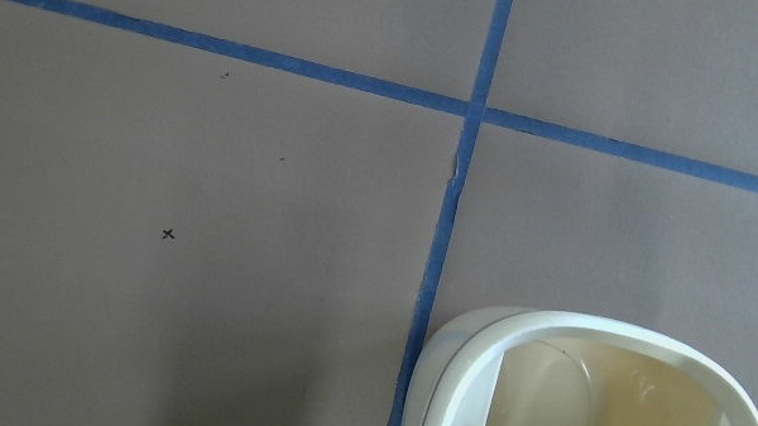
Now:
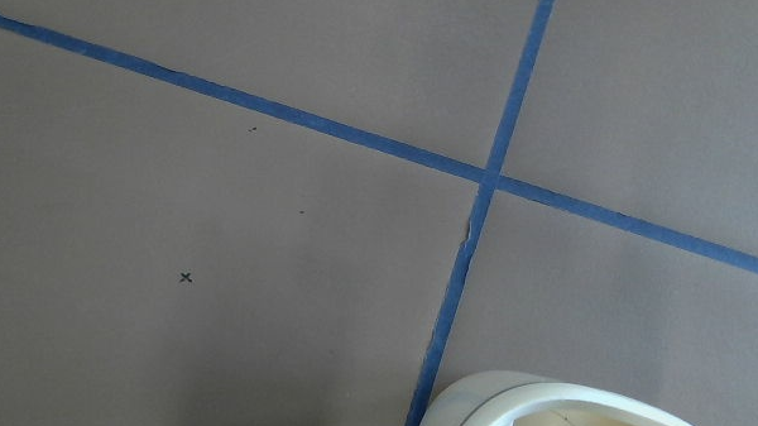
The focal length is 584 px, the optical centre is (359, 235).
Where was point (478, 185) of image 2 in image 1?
[463, 119]
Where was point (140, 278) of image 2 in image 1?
[121, 238]
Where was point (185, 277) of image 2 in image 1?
[167, 234]
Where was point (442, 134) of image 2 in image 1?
[423, 68]
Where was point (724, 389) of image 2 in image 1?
[724, 313]
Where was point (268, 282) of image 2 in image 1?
[252, 233]
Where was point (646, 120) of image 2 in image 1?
[636, 39]
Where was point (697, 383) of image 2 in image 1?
[697, 308]
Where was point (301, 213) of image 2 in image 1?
[281, 160]
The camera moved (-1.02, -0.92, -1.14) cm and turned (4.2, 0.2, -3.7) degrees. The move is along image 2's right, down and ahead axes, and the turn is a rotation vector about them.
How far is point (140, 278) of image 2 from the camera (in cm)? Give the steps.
Match in image 1: (121, 238)
Lens distortion: small
With the camera's turn undone = (121, 238) rotated by (-4.2, -0.2, 3.7) degrees = (117, 265)
Parallax in x = 117 − 140 = -23 px
Pixels from centre = 117 − 359 = -242 px
Depth = (focal length × move right − pixels from centre × move ahead) ÷ parallax = (584 × (-1.02) − (-242) × (-1.14)) ÷ (-23) = (-595.68 − 275.88) ÷ (-23) = -871.56 ÷ (-23) = 37.9 cm
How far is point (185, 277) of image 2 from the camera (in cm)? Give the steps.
Match in image 1: (167, 234)
Lens distortion: small
With the camera's turn undone = (167, 234) rotated by (-4.2, -0.2, 3.7) degrees = (163, 264)
Parallax in x = 163 − 185 = -22 px
Pixels from centre = 163 − 359 = -196 px
Depth = (focal length × move right − pixels from centre × move ahead) ÷ parallax = (584 × (-1.02) − (-196) × (-1.14)) ÷ (-22) = (-595.68 − 223.44) ÷ (-22) = -819.12 ÷ (-22) = 37.2 cm
